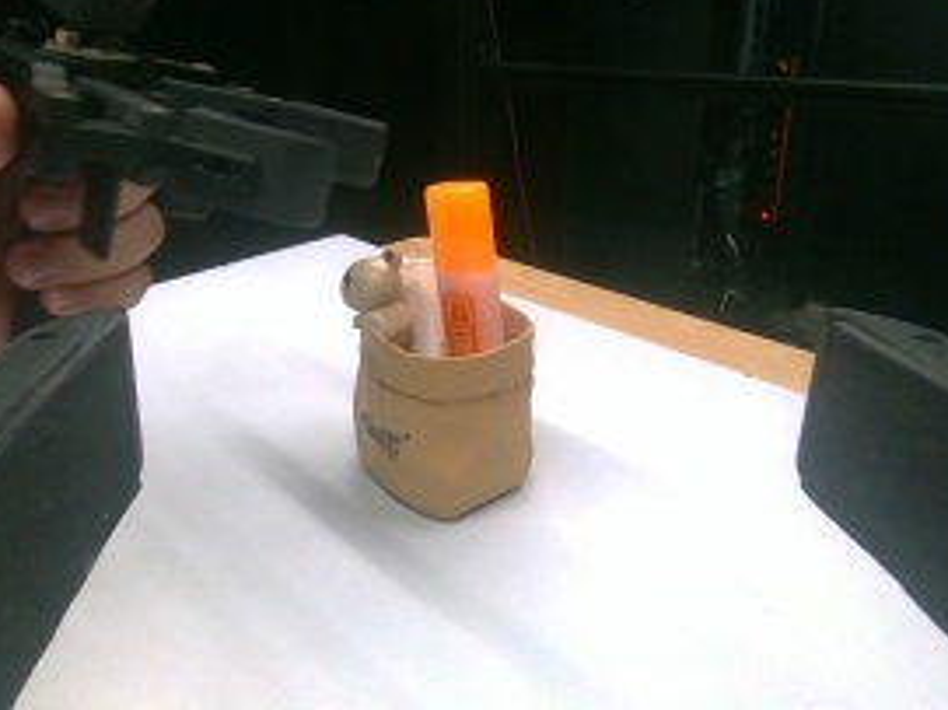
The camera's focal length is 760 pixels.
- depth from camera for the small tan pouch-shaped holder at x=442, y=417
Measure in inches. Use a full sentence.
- The camera sees the small tan pouch-shaped holder at x=442, y=417 at a depth of 12.0 inches.
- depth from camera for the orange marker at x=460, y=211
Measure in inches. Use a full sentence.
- The camera sees the orange marker at x=460, y=211 at a depth of 11.7 inches.
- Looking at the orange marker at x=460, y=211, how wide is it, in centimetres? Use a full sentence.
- Measured across, the orange marker at x=460, y=211 comes to 2.4 centimetres.
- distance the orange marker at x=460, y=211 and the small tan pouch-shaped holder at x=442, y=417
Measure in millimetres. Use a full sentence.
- A string stretched from the orange marker at x=460, y=211 to the small tan pouch-shaped holder at x=442, y=417 would measure 83 millimetres.
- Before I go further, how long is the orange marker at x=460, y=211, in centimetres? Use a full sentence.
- The estimate for the length of the orange marker at x=460, y=211 is 6.8 centimetres.
